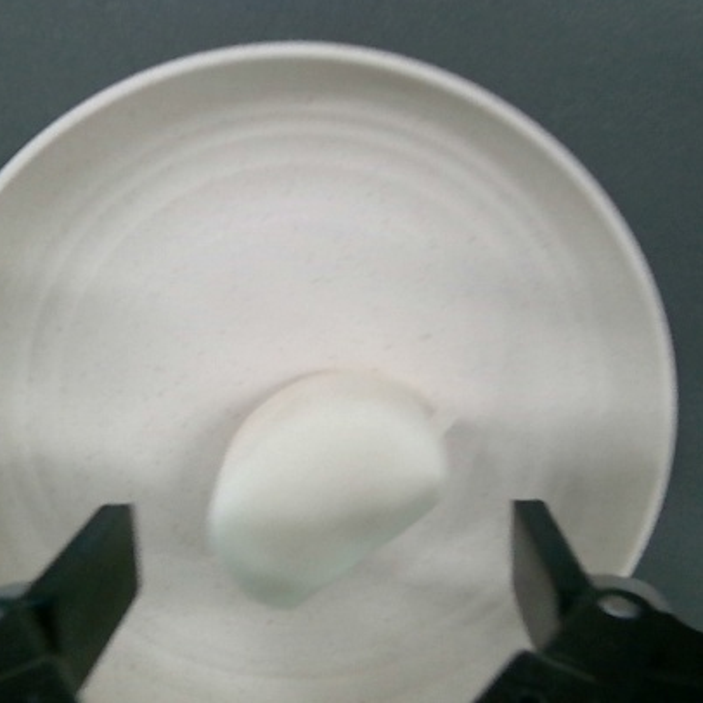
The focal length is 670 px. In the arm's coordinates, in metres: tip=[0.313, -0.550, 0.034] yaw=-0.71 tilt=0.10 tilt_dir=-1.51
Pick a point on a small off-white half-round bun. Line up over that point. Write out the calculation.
Small off-white half-round bun: pixel (324, 482)
Where the gripper would land: (326, 502)
Offset right in the picture ~ -0.001 m
Offset up in the picture ~ 0.006 m
Picture right, in the arm's axes = (cos(yaw), sin(yaw)) = (cos(-0.71), sin(-0.71)) = (0.758, -0.652)
Picture up, in the arm's axes = (-sin(yaw), cos(yaw)) = (0.652, 0.758)
Move = offset right * picture right + offset up * picture up = -0.001 * (0.758, -0.652) + 0.006 * (0.652, 0.758) = (0.003, 0.005) m
Target = tip + move = (0.313, -0.550) + (0.003, 0.005) = (0.316, -0.545) m
Distance to move = sqrt(0.003**2 + 0.005**2) = 0.006 m
Lined up already (within 0.02 m)? 0.006 < 0.02, so yes
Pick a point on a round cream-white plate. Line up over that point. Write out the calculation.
Round cream-white plate: pixel (120, 305)
Where the gripper would land: (326, 502)
Offset right in the picture ~ -0.057 m
Offset up in the picture ~ 0.055 m
Picture right, in the arm's axes = (cos(yaw), sin(yaw)) = (cos(-0.71), sin(-0.71)) = (0.758, -0.652)
Picture up, in the arm's axes = (-sin(yaw), cos(yaw)) = (0.652, 0.758)
Move = offset right * picture right + offset up * picture up = -0.057 * (0.758, -0.652) + 0.055 * (0.652, 0.758) = (-0.007, 0.079) m
Target = tip + move = (0.313, -0.550) + (-0.007, 0.079) = (0.306, -0.471) m
Distance to move = sqrt((-0.007)**2 + 0.079**2) = 0.079 m
Lined up already (within 0.02 m)? 0.079 >= 0.02, so no
